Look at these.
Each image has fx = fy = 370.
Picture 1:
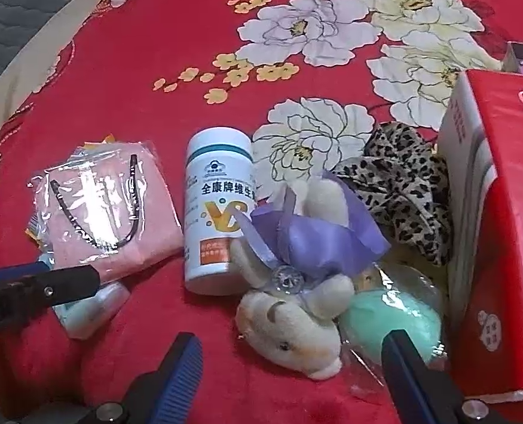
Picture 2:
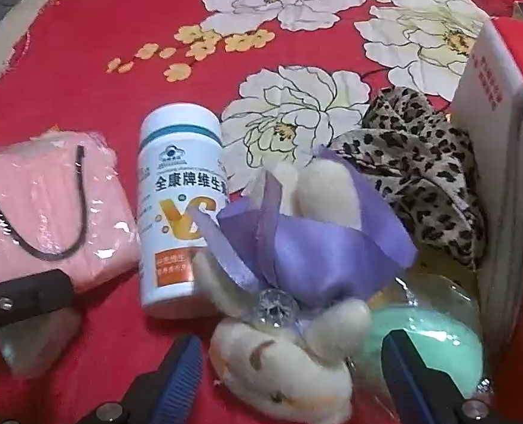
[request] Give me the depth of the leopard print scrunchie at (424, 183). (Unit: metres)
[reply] The depth is 0.130 m.
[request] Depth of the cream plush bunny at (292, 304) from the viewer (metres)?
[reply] Maybe 0.113 m.
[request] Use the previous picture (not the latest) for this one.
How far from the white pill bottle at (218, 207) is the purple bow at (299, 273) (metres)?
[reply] Best guess: 0.076 m.
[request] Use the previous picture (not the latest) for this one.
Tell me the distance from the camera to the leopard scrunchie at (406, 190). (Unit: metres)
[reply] The depth is 0.181 m.
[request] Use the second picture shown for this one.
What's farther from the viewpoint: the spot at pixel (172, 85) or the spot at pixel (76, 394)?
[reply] That's the spot at pixel (172, 85).
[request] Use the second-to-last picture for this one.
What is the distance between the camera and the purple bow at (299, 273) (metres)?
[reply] Its depth is about 0.167 m.
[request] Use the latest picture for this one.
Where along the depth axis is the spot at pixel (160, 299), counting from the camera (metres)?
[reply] Around 0.149 m.
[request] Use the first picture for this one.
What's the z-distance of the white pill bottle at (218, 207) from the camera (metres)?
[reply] It's 0.221 m away.
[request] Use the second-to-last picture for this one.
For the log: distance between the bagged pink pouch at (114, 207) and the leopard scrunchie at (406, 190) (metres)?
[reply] That's roughly 0.185 m.
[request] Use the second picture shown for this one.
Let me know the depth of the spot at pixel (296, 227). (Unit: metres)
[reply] The spot at pixel (296, 227) sits about 0.106 m away.
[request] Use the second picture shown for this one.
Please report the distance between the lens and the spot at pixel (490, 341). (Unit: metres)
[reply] Estimated at 0.125 m.
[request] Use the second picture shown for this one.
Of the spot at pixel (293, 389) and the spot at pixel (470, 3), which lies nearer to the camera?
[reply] Closer: the spot at pixel (293, 389)
